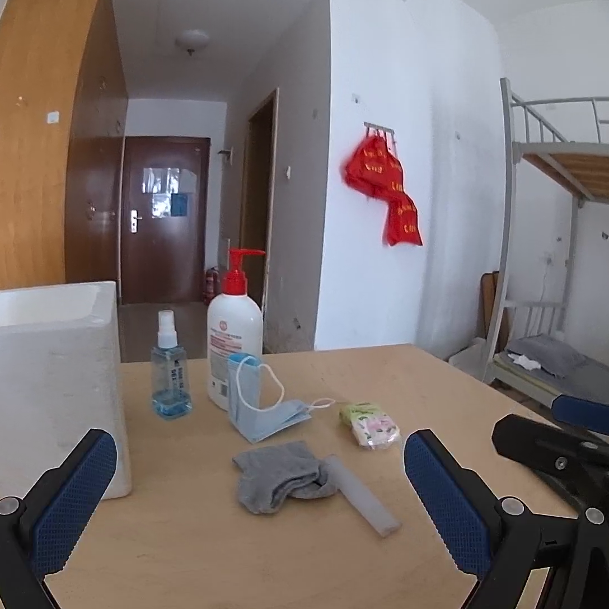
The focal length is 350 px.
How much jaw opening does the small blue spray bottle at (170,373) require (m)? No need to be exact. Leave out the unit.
0.04
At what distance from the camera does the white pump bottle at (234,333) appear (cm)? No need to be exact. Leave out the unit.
39
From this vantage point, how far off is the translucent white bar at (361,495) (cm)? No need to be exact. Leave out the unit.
28
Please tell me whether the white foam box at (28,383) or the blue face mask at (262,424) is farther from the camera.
blue face mask
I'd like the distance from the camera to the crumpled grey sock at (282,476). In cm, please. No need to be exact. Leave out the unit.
28
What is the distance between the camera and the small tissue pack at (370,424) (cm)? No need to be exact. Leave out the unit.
36
